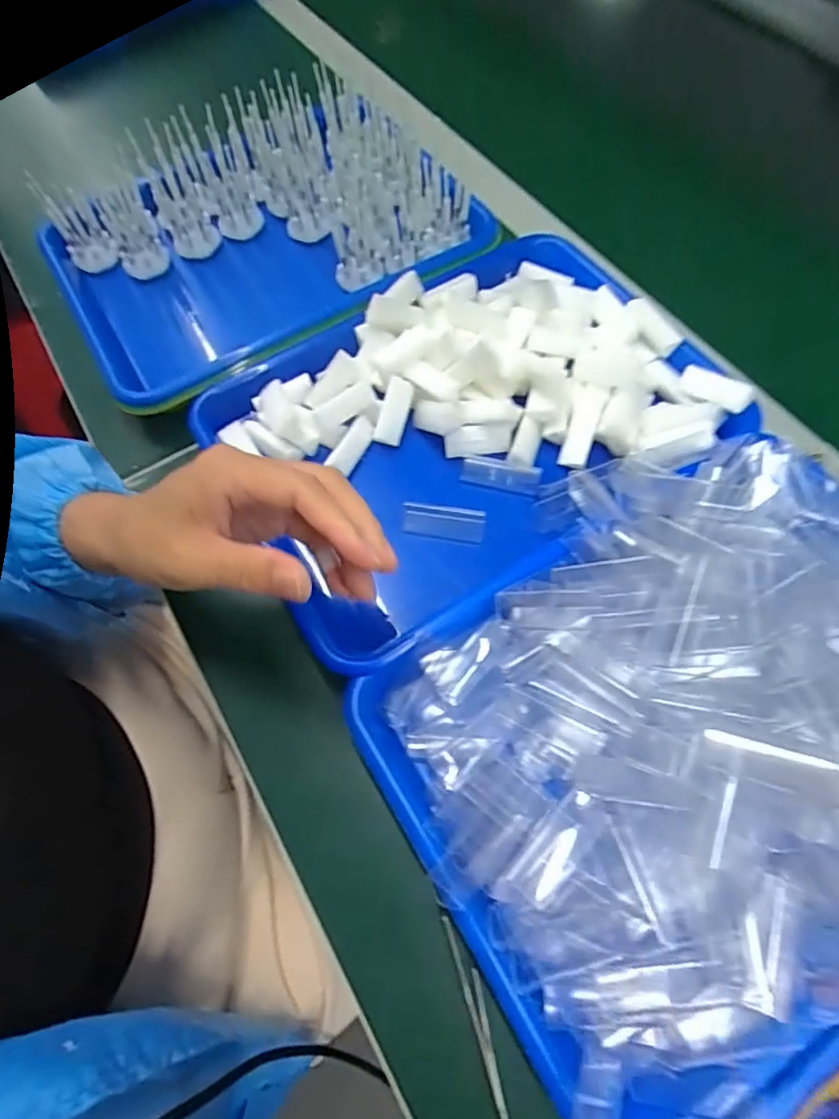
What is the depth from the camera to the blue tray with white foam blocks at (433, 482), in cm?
40.6
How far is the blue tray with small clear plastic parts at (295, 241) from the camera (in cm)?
46.3
